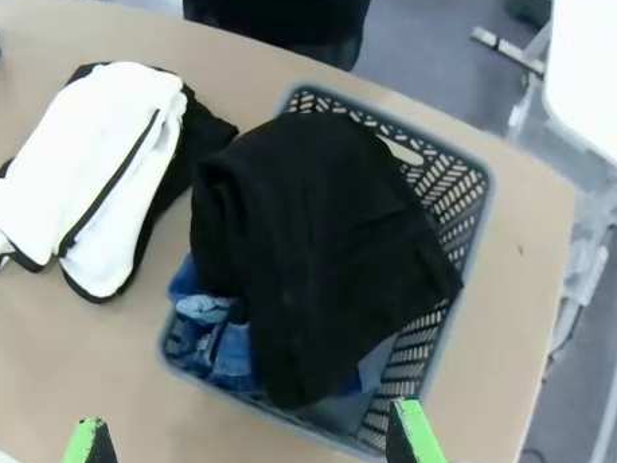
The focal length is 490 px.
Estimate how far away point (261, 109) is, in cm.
57.5
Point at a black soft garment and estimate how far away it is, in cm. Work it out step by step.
Location: (313, 230)
Edges: (245, 134), (373, 346)
Span in pixels = √((373 − 245)² + (346 − 134)²) = 248 px
Actual span ≈ 19.8 cm
Distance = focal length × actual span ÷ span in pixels = 490 × 19.8 ÷ 248 = 39.1 cm
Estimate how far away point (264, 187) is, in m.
0.319
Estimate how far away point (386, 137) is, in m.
0.471
